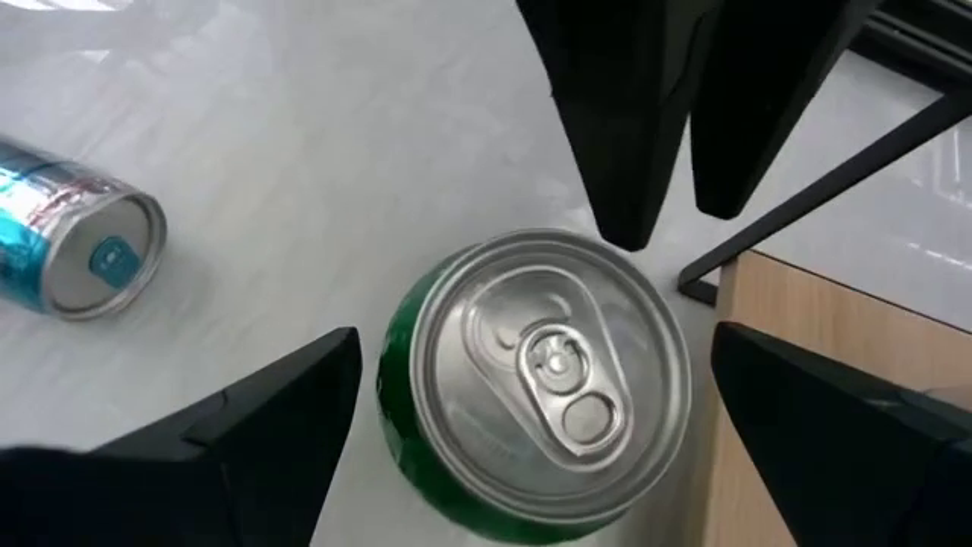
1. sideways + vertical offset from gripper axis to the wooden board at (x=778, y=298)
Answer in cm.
right 10.8 and down 2.3
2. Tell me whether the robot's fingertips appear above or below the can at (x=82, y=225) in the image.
below
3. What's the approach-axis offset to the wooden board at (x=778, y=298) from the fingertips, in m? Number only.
0.086
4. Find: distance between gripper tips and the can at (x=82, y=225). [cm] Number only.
15.2
